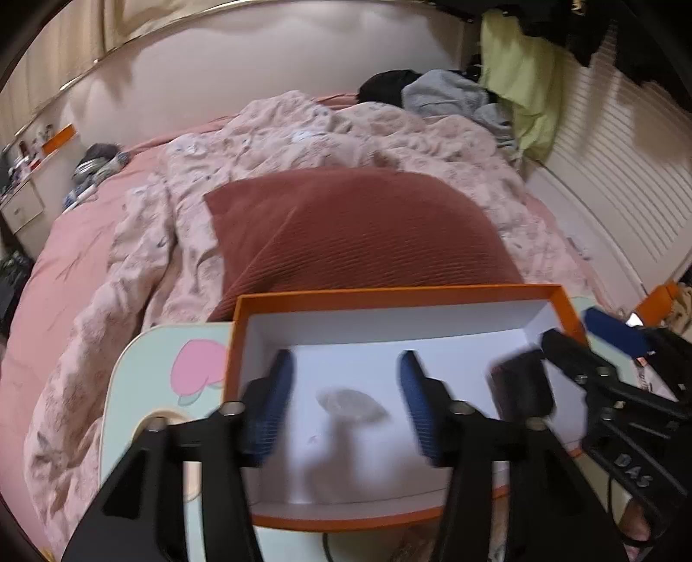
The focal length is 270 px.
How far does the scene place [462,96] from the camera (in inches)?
27.25

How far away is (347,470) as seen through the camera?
0.156 metres

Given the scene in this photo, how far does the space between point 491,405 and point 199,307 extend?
15.30 inches

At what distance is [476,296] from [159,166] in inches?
32.01

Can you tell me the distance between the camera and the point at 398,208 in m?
0.229

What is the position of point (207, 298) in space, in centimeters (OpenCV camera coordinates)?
(-19.0, 1.1, 33.6)

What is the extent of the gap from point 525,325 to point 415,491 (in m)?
0.171

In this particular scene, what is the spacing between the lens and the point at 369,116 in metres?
0.713

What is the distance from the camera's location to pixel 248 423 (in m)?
0.072

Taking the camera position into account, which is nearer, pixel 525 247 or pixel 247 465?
pixel 247 465

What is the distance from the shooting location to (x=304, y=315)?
7.11 inches

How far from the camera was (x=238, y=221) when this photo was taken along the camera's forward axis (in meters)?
0.281

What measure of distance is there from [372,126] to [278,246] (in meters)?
0.664

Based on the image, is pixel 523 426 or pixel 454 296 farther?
pixel 454 296

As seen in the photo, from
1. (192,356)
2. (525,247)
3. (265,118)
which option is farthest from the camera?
(265,118)

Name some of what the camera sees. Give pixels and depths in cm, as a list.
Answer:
- crumpled pink quilt (302, 134): 36.7 cm
- orange box (389, 294): 16.4 cm
- small mint-green table (142, 381): 17.5 cm
- maroon ribbed cushion (346, 229): 21.8 cm

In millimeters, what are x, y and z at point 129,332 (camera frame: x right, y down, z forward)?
(-315, 62, 293)

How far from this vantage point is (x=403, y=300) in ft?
0.555
